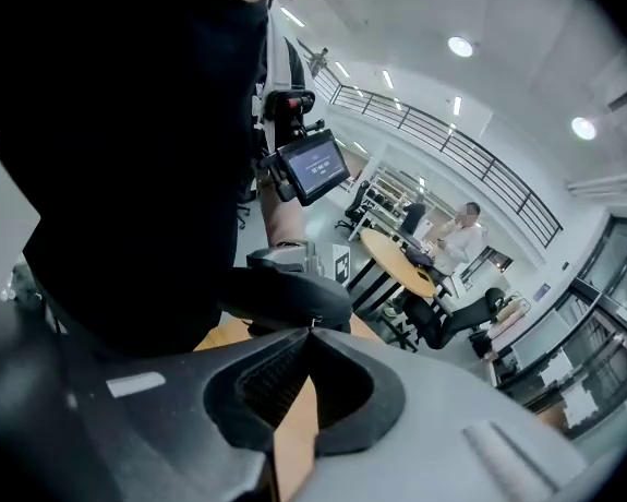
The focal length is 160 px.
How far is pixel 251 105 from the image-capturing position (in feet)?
0.49

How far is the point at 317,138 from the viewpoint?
0.21 metres

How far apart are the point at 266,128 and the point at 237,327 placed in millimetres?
473

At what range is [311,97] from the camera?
6.99 inches

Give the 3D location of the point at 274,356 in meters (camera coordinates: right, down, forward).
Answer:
(-0.019, 0.050, 0.070)

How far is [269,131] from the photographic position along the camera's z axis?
0.647 ft

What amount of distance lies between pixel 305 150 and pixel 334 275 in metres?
0.18

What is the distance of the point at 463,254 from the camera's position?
1412mm

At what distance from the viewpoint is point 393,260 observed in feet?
4.66

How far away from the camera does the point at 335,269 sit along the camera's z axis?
0.24 m

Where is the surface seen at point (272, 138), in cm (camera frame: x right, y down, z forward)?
(-5.8, -16.0, 20.3)

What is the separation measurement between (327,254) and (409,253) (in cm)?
173.8

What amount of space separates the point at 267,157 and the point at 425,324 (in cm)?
161.5

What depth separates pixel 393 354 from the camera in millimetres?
68

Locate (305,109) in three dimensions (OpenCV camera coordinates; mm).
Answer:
(-10, -192, 184)

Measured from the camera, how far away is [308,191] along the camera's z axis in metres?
0.23

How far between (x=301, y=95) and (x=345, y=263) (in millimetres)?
259
